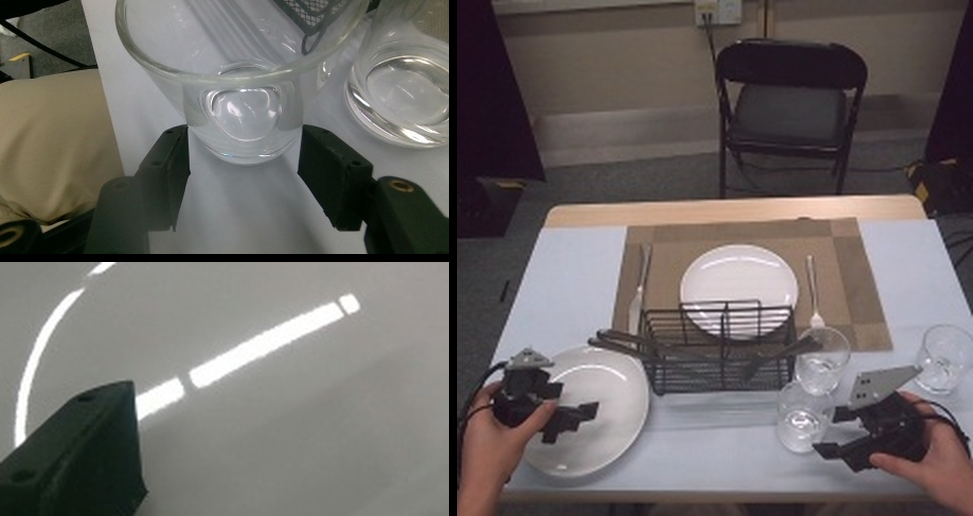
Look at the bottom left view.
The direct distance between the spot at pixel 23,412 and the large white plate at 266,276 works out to 7.3 centimeters.
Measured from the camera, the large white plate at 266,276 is 14.1 centimeters away.
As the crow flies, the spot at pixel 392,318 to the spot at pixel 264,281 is 3.9 centimeters.
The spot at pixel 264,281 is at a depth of 14.1 centimeters.
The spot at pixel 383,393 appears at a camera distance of 13.6 centimeters.
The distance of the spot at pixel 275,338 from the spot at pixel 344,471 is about 4.1 centimeters.
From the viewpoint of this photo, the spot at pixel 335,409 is 13.3 centimeters away.
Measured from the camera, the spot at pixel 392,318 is 14.1 centimeters away.
